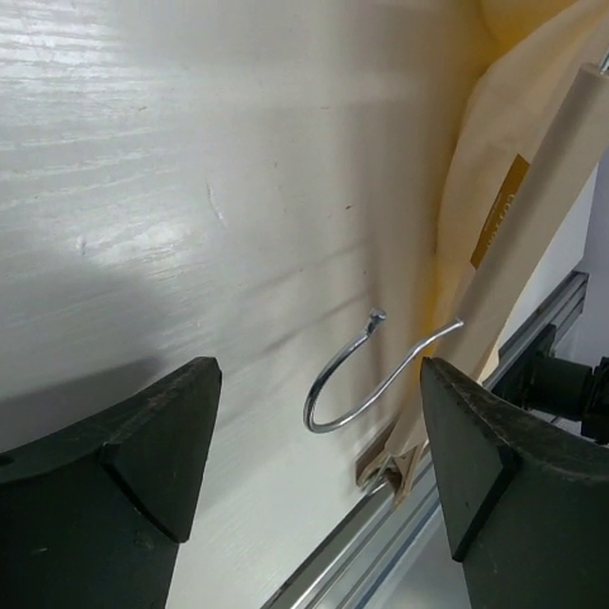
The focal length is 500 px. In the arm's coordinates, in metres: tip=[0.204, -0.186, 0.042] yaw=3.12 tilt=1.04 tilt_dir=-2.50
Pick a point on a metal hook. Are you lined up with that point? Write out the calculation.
Metal hook: at (316, 428)
Spot straight below the gripper: (231, 337)
Gap right in the image: about 0.043 m
Gap up in the image: about -0.059 m
Image right, in the arm's axes = (cos(yaw), sin(yaw)) = (cos(3.12), sin(3.12)) = (-1.000, 0.022)
Image up, in the arm's axes = (-sin(yaw), cos(yaw)) = (-0.022, -1.000)
Move = gap right * image right + gap up * image up = 0.043 * (-1.000, 0.022) + (-0.059) * (-0.022, -1.000) = (-0.042, 0.060) m
Target = tip + move = (0.204, -0.186) + (-0.042, 0.060) = (0.162, -0.126) m
Length of the move = sqrt((-0.042)^2 + 0.060^2) = 0.073 m
Lined up (within 0.02 m)? 0.073 >= 0.02, so no
